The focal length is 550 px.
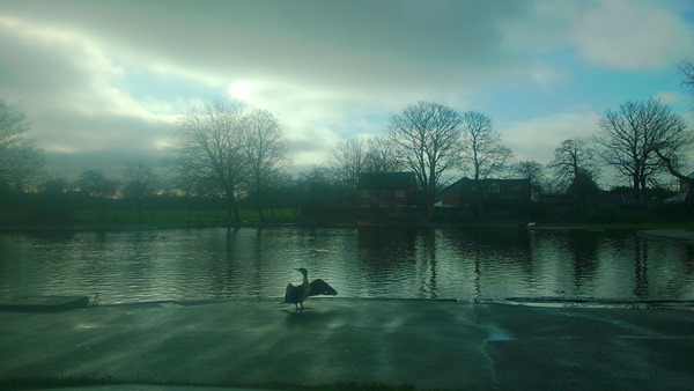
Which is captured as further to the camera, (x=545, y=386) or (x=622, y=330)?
(x=622, y=330)

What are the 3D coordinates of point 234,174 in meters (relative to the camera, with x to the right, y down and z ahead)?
(-12.42, -2.36, 60.84)

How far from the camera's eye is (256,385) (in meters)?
5.97

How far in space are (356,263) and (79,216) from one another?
35.1 metres

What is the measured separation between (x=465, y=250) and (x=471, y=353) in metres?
21.4

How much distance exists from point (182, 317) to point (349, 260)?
44.6ft

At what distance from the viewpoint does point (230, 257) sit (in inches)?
978

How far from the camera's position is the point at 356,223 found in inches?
2290

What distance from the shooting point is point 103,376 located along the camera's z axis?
20.7ft

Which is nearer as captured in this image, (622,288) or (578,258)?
(622,288)

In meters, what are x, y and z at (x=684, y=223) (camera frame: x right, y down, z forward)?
(31.19, 2.62, 51.09)

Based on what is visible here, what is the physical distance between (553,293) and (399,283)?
439 centimetres

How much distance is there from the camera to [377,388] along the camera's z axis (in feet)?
19.3

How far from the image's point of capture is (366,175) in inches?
3110

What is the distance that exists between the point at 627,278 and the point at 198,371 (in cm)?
1568

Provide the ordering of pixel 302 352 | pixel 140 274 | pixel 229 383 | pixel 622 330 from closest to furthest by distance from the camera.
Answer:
pixel 229 383 < pixel 302 352 < pixel 622 330 < pixel 140 274

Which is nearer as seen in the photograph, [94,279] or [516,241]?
[94,279]

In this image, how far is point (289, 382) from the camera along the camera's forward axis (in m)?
6.18

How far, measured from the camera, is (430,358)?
7.29 metres

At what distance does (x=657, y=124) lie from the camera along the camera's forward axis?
5731 centimetres

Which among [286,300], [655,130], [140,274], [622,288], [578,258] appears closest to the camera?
[286,300]

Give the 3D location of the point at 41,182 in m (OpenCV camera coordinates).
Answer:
(-22.71, -0.99, 41.00)

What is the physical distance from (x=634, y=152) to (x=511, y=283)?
50.6m
